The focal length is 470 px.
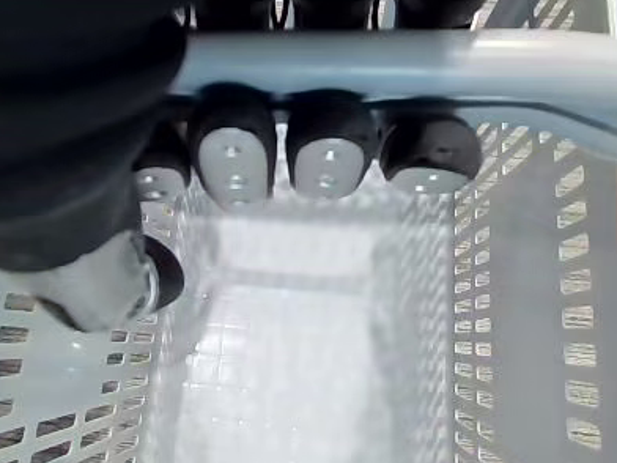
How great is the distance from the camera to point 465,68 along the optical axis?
0.085 m

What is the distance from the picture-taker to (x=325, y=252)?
0.375 m

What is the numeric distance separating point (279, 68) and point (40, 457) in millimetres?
219

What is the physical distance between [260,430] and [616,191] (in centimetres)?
27.0

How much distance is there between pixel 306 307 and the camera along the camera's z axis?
365 millimetres

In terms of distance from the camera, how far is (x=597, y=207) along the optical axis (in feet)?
0.642

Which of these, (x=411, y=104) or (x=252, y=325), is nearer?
(x=411, y=104)

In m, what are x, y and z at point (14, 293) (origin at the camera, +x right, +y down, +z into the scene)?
(-0.119, 0.026, 0.180)

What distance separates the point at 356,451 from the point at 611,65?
317 mm

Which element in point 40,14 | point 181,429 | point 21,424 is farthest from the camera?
point 181,429

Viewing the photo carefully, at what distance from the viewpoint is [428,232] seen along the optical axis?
0.376m

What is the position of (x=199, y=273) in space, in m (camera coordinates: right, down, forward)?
(-0.085, 0.033, 0.363)

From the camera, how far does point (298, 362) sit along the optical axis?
35.7cm

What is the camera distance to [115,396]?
10.84 inches

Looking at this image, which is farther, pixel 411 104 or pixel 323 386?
pixel 323 386

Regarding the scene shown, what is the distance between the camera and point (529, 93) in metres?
0.086

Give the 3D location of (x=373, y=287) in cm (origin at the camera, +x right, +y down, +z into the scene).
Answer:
(4.8, 4.2, 37.0)

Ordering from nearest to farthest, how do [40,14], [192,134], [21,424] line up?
1. [40,14]
2. [192,134]
3. [21,424]

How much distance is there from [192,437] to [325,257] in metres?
0.163

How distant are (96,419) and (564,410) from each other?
21.8 cm

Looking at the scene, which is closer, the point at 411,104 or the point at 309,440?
the point at 411,104

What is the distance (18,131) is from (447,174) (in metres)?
0.074

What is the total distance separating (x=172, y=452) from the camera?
13.28 inches
